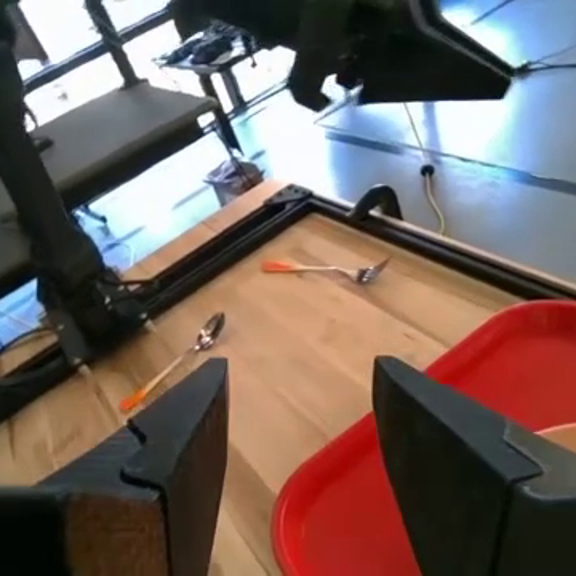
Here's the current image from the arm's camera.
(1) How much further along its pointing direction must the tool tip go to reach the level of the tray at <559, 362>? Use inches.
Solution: 12.4 in
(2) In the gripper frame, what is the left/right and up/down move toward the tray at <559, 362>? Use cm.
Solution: 25.9 cm right and 16.8 cm down
